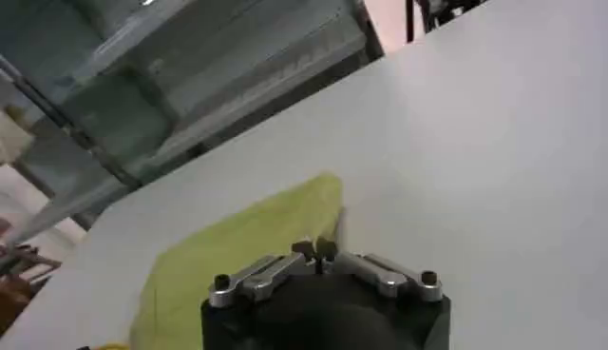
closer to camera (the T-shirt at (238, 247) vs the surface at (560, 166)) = The surface at (560, 166).
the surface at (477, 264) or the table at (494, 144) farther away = The table at (494, 144).
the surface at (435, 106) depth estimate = 14.1 inches.
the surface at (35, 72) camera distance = 37.7 inches.
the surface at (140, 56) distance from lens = 52.2 inches.
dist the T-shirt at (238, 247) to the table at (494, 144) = 11.0 inches.
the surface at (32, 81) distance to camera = 37.1 inches.
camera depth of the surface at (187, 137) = 45.7 inches.
